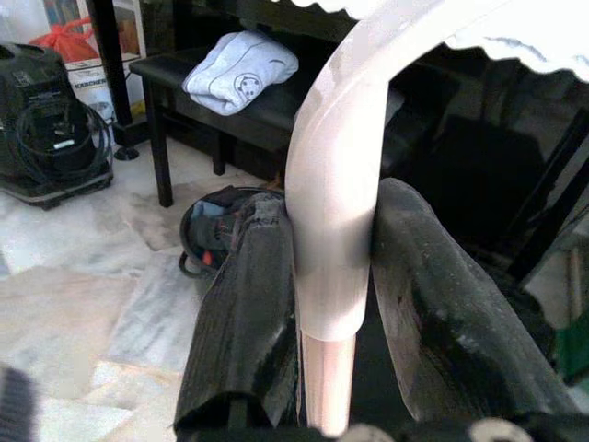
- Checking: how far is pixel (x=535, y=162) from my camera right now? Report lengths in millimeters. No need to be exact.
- By my estimate, pixel (x=535, y=162) is 835 millimeters from the camera.
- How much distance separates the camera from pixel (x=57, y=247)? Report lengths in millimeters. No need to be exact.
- In camera coordinates, pixel (x=57, y=247) has a depth of 971 millimeters.
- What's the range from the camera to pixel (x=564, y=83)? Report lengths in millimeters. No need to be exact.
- The camera sees pixel (x=564, y=83) at a depth of 539 millimeters.
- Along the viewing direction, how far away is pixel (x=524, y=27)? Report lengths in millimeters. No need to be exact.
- Pixel (x=524, y=27) appears at a camera distance of 526 millimeters.
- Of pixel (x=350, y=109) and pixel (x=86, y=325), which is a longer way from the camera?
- Measured from the camera, the farther of pixel (x=350, y=109) and pixel (x=86, y=325) is pixel (x=86, y=325).
